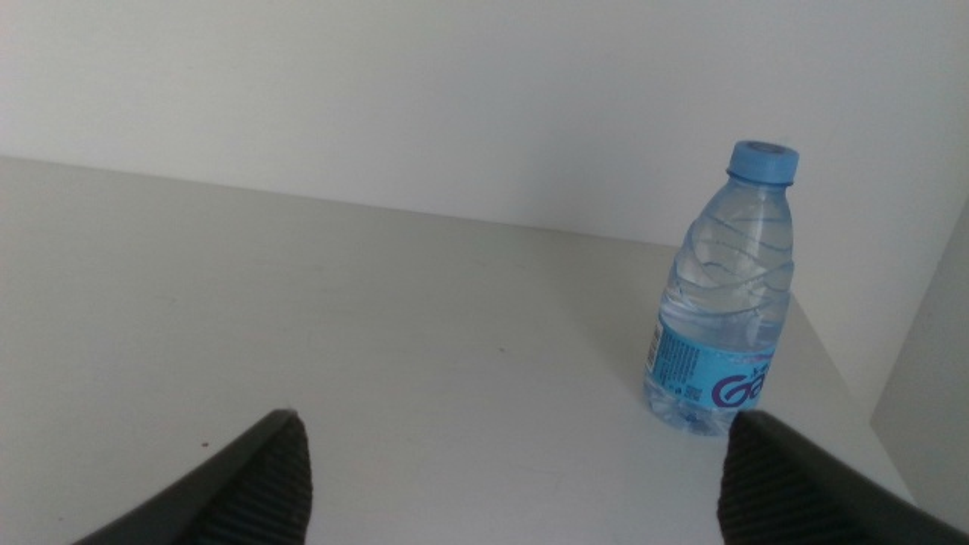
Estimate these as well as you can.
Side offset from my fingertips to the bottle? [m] right: 0.116 m
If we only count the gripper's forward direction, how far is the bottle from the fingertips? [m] approx. 0.226 m
